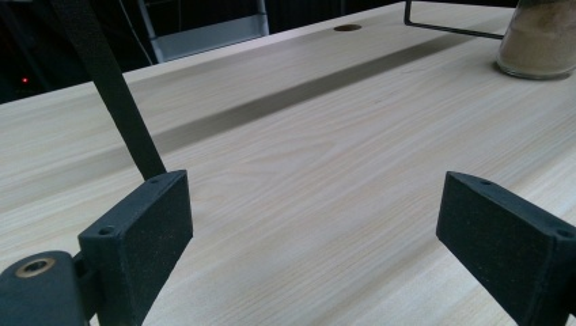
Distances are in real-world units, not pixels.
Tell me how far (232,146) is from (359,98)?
0.122 metres

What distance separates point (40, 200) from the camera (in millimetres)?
193

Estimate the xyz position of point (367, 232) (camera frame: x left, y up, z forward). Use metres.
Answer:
(-0.039, -0.035, 0.146)

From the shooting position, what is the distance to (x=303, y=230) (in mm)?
151

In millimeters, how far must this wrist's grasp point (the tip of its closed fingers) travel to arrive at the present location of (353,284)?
49

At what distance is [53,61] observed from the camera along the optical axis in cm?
164.5

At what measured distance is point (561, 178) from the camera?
0.535 ft

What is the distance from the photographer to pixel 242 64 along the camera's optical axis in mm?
372

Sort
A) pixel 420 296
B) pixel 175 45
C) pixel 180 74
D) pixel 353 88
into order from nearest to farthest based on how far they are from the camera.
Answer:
1. pixel 420 296
2. pixel 353 88
3. pixel 180 74
4. pixel 175 45

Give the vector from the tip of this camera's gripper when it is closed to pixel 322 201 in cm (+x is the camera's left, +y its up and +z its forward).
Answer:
(-1.0, -1.4, 5.2)

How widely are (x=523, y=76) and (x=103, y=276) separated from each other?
0.341m

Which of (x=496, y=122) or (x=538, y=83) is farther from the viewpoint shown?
(x=538, y=83)

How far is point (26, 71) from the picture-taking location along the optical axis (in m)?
1.462

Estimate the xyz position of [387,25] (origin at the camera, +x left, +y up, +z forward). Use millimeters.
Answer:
(-155, 215, 457)

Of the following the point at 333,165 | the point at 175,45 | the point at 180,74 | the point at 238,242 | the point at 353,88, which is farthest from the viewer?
the point at 175,45

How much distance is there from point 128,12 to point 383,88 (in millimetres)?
1930

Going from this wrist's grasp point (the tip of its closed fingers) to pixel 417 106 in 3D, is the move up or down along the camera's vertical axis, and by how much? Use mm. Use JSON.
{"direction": "up", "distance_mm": 54}

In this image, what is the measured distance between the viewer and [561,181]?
0.531 ft

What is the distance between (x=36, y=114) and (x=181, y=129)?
0.189 metres

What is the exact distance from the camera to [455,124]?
216mm

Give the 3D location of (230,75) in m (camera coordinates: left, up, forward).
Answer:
(0.068, 0.103, 0.347)

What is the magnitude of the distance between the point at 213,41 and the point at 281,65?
1.619 meters

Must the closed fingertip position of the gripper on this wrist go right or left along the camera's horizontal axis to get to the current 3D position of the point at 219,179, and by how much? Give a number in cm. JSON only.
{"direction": "left", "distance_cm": 5.4}

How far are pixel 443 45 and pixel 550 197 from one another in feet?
0.860

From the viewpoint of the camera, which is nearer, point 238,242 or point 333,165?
point 238,242

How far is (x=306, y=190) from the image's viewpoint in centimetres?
17.4

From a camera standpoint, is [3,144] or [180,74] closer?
[3,144]
